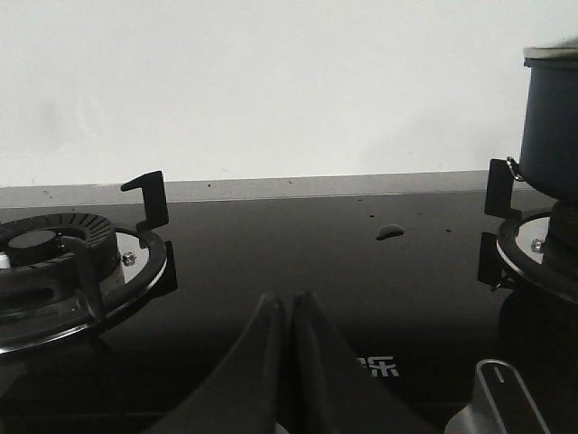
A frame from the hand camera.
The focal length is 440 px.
| distance camera to the hob knob at pixel (506, 398) | 15.8 cm |
| distance between the hob knob at pixel (506, 398) and the surface at (448, 418) | 5.6 cm |
| sensor-to-surface at (386, 103) distance | 54.5 cm |
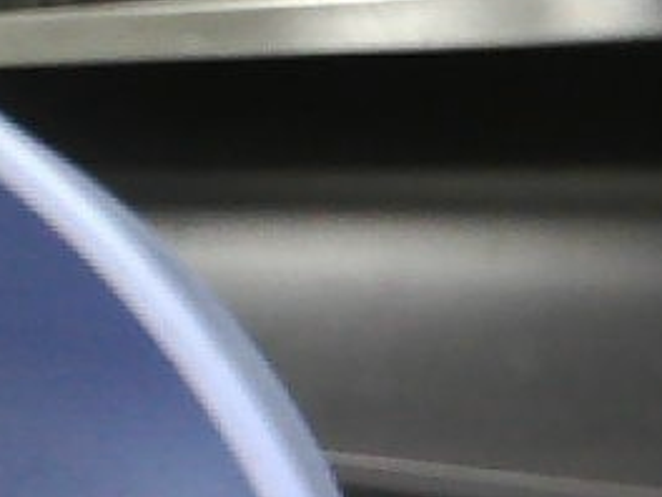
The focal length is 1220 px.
| distance camera to the surface at (643, 262) | 31.3 cm |
| distance between the surface at (76, 455) and the surface at (6, 227) | 2.8 cm |
| sensor-to-surface at (89, 239) distance | 9.0 cm |
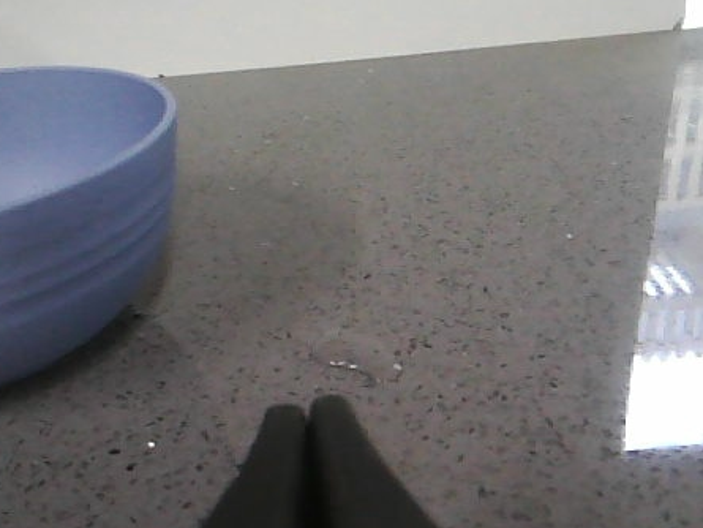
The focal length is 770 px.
| distance camera to the surface at (98, 286) | 21.9 cm |
| distance between the surface at (585, 443) and the surface at (98, 286) | 14.0 cm |
| sensor-to-surface at (315, 176) distance | 37.8 cm |
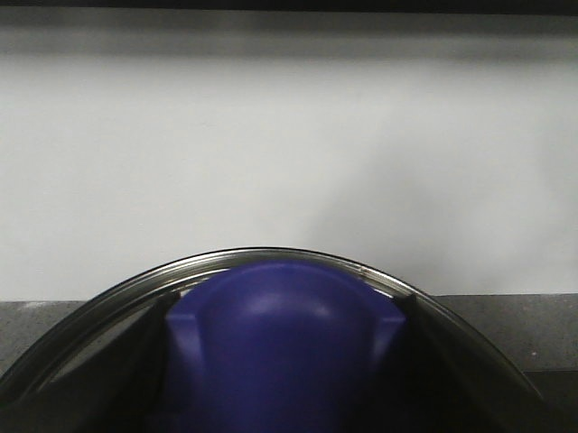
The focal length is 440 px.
| distance camera to the pale wall at pixel (271, 162) | 39.8 cm |
| distance between the pale wall at pixel (271, 162) and the surface at (564, 161) | 26.6 cm |
| sensor-to-blue lid knob at pixel (284, 343) distance | 10.8 cm |
